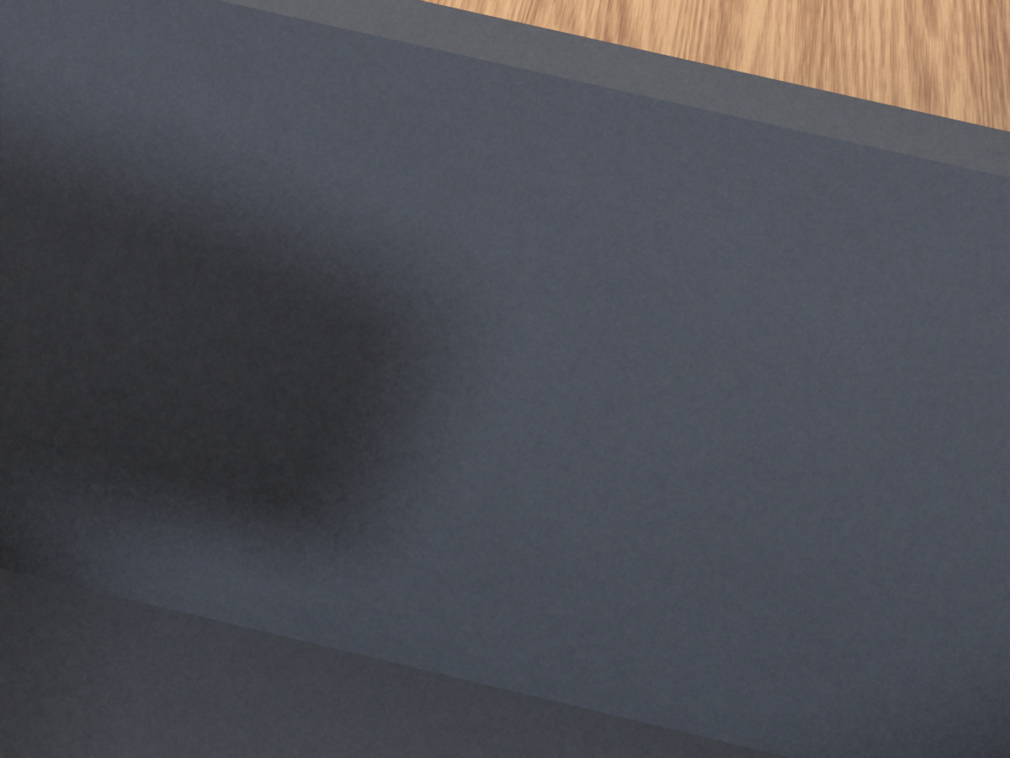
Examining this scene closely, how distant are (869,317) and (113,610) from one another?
0.601ft

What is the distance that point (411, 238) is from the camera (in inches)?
7.98

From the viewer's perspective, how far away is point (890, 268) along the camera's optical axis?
7.42 inches

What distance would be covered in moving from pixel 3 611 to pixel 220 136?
15.3 cm

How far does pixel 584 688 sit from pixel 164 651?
8.9 cm

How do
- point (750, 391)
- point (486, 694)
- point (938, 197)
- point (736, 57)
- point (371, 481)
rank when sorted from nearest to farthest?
point (938, 197)
point (750, 391)
point (371, 481)
point (486, 694)
point (736, 57)

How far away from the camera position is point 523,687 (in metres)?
0.30

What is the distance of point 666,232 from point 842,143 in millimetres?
28

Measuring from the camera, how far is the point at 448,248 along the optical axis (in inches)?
7.98

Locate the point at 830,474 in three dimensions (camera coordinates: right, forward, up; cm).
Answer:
(5.1, 22.6, -1.5)

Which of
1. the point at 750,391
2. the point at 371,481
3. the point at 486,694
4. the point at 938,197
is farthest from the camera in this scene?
the point at 486,694

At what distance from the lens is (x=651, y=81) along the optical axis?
6.94 inches

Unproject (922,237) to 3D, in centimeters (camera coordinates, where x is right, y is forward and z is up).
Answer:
(5.3, 18.3, 1.8)

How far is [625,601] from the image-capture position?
0.881 ft

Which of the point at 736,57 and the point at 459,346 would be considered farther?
the point at 736,57

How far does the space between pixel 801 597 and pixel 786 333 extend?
71 mm

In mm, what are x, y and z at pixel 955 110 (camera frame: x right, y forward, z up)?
(138, 442, 82)

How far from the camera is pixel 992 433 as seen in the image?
0.21m

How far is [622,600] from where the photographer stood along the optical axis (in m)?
0.27

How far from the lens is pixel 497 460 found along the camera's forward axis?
0.24 m

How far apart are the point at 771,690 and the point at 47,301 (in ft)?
0.51

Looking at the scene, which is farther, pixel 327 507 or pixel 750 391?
pixel 327 507

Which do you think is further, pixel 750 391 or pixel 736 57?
pixel 736 57
